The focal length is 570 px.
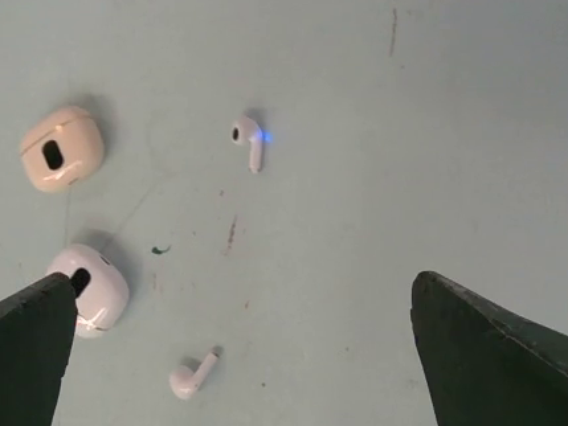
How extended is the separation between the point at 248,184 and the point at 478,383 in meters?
0.227

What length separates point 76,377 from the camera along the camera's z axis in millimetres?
344

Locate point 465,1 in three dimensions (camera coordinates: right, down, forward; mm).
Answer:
(93, -109, 300)

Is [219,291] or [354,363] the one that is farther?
[219,291]

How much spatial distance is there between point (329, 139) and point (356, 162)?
0.020 m

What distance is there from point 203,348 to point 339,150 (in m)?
0.135

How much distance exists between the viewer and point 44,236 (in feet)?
1.175

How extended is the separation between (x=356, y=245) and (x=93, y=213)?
165mm

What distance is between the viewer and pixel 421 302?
0.466 feet

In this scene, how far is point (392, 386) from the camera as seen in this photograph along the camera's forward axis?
0.294m

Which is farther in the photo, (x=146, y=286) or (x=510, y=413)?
(x=146, y=286)

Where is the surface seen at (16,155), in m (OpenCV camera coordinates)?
(-0.179, -0.039, 0.370)

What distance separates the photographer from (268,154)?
12.66 inches

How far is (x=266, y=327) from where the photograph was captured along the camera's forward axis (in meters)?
0.314

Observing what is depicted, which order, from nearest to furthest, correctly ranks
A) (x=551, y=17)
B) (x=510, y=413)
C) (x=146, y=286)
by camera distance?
(x=510, y=413), (x=551, y=17), (x=146, y=286)

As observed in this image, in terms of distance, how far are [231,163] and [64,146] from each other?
0.101 meters

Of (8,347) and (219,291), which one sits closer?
(8,347)

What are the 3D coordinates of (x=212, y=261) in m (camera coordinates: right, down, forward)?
(-0.041, 0.028, 0.326)

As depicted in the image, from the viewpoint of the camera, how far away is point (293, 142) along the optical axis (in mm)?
318

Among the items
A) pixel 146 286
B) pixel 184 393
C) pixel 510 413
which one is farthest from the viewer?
pixel 146 286

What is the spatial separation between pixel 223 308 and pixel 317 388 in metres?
0.067

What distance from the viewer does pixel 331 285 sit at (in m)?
0.306

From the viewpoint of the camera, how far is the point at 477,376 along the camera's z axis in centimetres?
10.8
